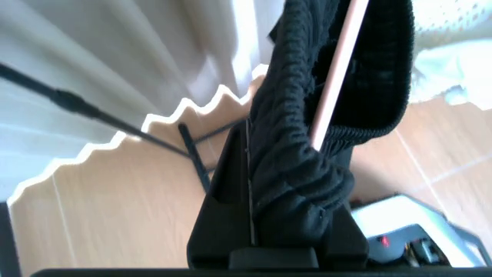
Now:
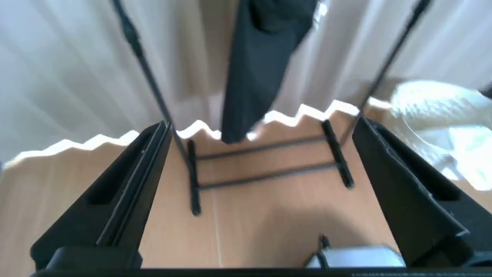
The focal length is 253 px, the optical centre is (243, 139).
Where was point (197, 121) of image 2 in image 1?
[183, 99]
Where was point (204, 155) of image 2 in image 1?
[200, 135]
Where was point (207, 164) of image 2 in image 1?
[205, 144]
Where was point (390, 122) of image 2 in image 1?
hidden
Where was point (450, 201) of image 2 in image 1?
on the gripper
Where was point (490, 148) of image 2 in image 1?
out of view
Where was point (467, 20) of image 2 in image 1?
out of view
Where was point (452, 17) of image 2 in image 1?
out of view
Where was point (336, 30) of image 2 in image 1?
out of view
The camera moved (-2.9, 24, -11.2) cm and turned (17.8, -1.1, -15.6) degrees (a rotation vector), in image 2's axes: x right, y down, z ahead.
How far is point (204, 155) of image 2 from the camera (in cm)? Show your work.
Same point in image 1: (200, 135)
Lens distortion: small
With the camera's turn undone = (200, 135) rotated by (-17.8, 1.1, 15.6) degrees = (195, 203)
Parallax in y = 203 − 155 = 48 px
Pixels from centre = 203 − 139 = 64 px
Depth = (focal length × move down − pixels from centre × move ahead) / parallax = (253 × 24 − 64 × (-11.2)) / 48 = (6072 − (-716.8)) / 48 = 6788.8 / 48 = 141.4 cm
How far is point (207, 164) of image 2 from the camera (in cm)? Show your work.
Same point in image 1: (205, 144)
Lens distortion: small
With the camera's turn undone = (205, 144) rotated by (-17.8, 1.1, 15.6) degrees = (197, 214)
Parallax in y = 214 − 164 = 50 px
Pixels from centre = 214 − 139 = 75 px
Depth = (focal length × move down − pixels from centre × move ahead) / parallax = (253 × 24 − 75 × (-11.2)) / 50 = (6072 − (-840)) / 50 = 6912 / 50 = 138.2 cm
